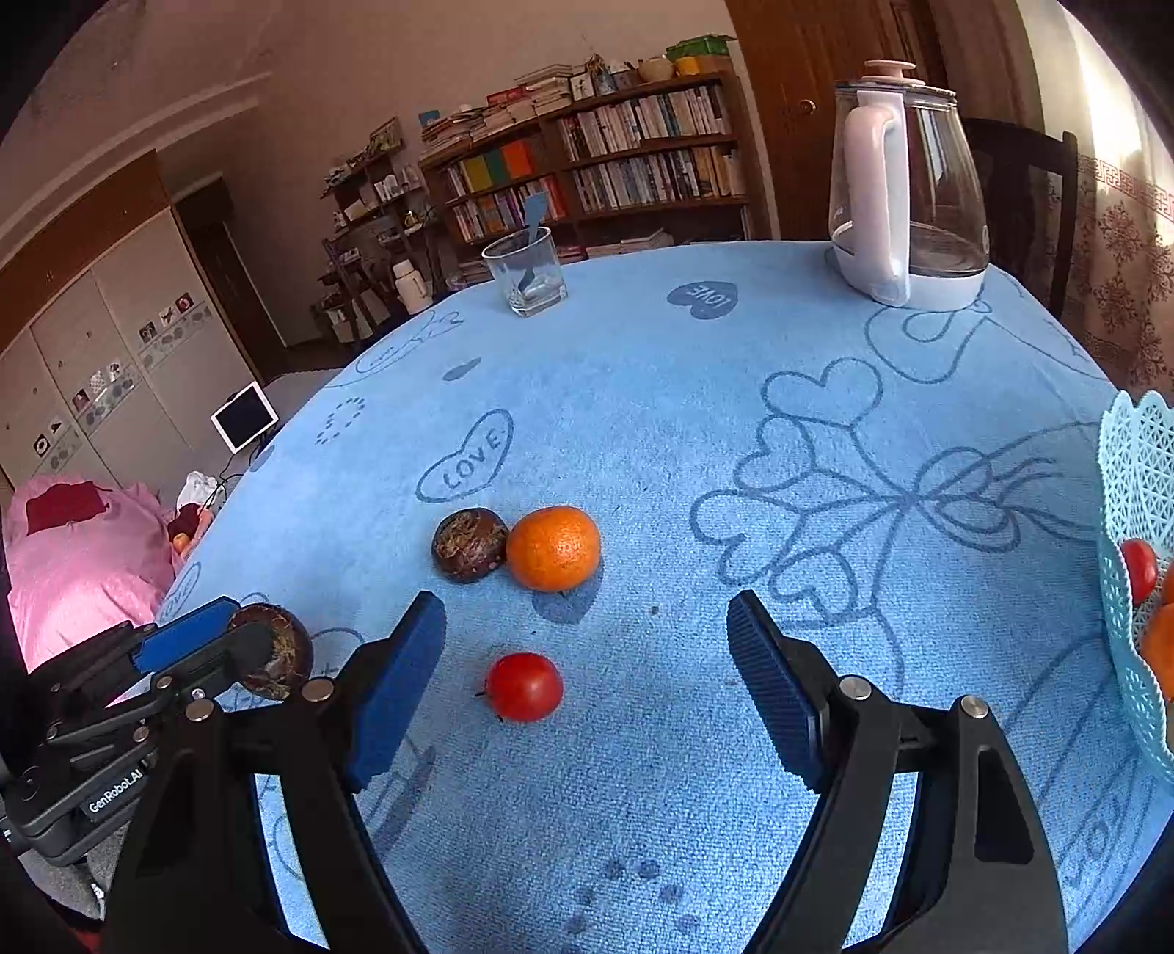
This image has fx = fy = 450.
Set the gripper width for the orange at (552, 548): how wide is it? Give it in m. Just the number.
0.039
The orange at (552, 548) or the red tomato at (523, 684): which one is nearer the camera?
red tomato
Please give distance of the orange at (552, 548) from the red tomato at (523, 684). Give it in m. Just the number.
0.055
